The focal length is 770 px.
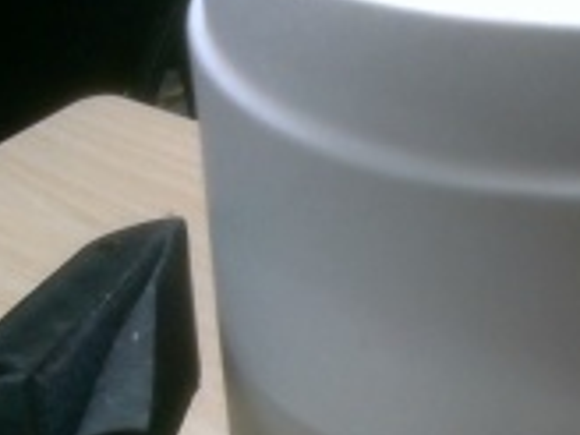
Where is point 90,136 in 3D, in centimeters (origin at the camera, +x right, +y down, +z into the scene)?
(-12.8, -5.4, 53.2)

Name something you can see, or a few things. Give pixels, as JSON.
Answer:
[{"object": "top cup", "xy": [539, 136]}]

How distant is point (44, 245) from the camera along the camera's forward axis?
450mm

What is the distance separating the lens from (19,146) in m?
0.532

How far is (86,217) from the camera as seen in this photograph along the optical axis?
0.467 meters

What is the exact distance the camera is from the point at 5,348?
7.3 cm

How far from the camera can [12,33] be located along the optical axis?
1.146 metres

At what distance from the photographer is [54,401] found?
69mm

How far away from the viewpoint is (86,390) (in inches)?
2.91

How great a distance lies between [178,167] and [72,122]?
100 mm

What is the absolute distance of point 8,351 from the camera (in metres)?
0.072

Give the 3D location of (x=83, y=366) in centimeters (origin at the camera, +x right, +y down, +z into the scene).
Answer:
(-1.8, 1.3, 7.4)
